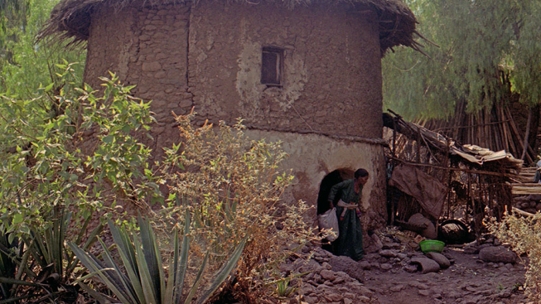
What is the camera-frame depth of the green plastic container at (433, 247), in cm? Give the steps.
Edge pixels: (419, 246), (444, 244)
Actual span across the view ≈ 37.7 cm
Span in the image = √((444 - 419)² + (246 - 244)²) = 25 px
Focal length ≈ 600 px
Depth = focal length · actual span / span in the image = 600 · 37.7 / 25 = 904.8 cm
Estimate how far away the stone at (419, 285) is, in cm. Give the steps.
Edge pixels: (409, 282), (428, 288)
Actual span across the view ≈ 24.4 cm
Span in the image = √((428 - 409)² + (288 - 282)²) = 20 px
Depth = focal length · actual span / span in the image = 600 · 24.4 / 20 = 732.0 cm
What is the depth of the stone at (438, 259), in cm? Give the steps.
Edge pixels: (430, 251), (448, 267)
Actual span across the view ≈ 33.7 cm
Span in the image = √((448 - 430)² + (267 - 251)²) = 24 px
Depth = focal length · actual span / span in the image = 600 · 33.7 / 24 = 842.5 cm
